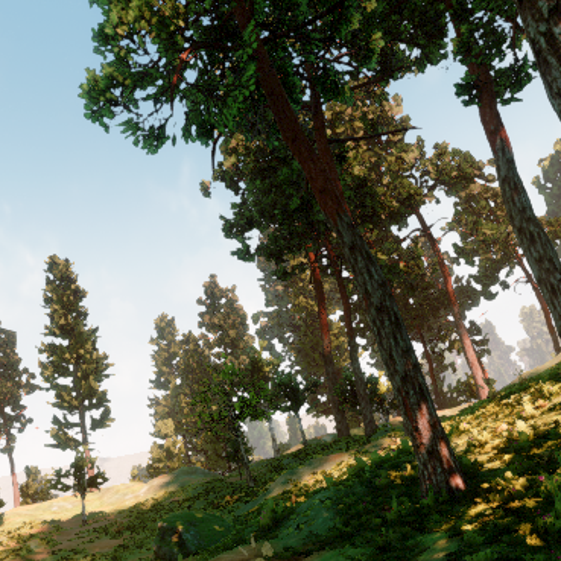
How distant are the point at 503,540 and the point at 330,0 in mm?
13174

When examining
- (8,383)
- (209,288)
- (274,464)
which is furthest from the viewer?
(209,288)

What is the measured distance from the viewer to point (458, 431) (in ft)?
41.8

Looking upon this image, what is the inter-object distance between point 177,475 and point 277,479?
19271 millimetres

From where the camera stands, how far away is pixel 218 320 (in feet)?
210

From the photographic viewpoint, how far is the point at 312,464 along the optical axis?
2239 cm

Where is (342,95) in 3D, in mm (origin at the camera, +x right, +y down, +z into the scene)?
(1653, -5147, 15111)

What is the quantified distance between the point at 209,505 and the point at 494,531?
75.7 ft

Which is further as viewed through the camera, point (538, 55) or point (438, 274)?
point (438, 274)

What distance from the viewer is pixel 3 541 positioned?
2460cm

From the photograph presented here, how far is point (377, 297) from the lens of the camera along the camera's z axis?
9878 millimetres

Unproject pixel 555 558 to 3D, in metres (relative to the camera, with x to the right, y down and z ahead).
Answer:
(2.79, 2.88, 4.99)

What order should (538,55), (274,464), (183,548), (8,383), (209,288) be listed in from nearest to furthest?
(538,55) < (183,548) < (274,464) < (8,383) < (209,288)

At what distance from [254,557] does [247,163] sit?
37.0 meters

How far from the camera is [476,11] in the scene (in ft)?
70.0

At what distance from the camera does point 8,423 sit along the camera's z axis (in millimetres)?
48192

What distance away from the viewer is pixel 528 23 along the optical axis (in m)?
8.32

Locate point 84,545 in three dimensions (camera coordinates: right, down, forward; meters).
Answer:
(-10.47, 14.15, 23.26)

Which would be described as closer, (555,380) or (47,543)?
(555,380)

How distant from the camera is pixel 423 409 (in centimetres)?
909

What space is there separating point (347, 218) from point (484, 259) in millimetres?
52715

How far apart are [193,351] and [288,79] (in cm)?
5439

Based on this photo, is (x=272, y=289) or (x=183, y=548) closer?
(x=183, y=548)
